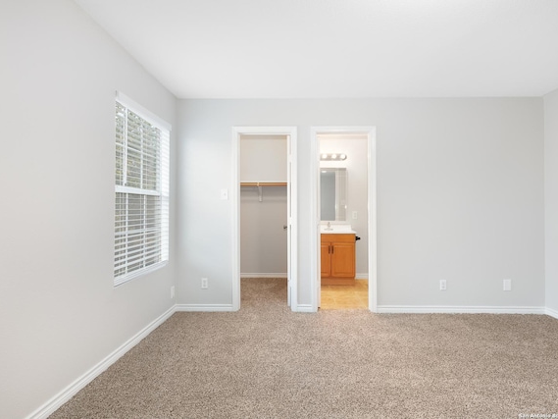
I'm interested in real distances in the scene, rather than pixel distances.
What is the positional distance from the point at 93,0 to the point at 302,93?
2.00 metres

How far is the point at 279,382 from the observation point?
2.06 meters

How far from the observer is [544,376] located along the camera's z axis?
81.1 inches

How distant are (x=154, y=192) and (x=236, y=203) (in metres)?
0.89

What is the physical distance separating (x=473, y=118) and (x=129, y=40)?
351cm

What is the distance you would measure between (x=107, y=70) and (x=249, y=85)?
132 centimetres

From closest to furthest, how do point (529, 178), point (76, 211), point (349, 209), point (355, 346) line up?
point (76, 211) < point (355, 346) < point (529, 178) < point (349, 209)

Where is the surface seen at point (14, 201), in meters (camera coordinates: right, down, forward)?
(-1.32, -0.04, 1.56)

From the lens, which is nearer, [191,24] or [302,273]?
[191,24]

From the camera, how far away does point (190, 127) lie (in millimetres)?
3557

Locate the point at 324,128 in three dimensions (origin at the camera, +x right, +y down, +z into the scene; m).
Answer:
(0.52, -0.94, 3.47)

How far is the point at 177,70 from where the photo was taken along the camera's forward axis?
2.84 metres

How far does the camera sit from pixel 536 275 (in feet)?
10.9

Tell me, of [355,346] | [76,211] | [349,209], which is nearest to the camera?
[76,211]

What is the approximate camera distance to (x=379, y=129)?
3452 mm

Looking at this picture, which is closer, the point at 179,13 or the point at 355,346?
the point at 179,13

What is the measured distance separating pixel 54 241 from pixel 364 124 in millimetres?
3056

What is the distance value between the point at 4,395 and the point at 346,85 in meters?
3.38

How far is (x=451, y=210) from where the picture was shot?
339 cm

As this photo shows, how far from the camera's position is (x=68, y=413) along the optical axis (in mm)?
1794

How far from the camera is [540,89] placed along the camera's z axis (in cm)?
313

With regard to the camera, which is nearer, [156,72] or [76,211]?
[76,211]

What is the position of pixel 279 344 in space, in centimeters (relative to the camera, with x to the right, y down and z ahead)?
(0, 118, 264)
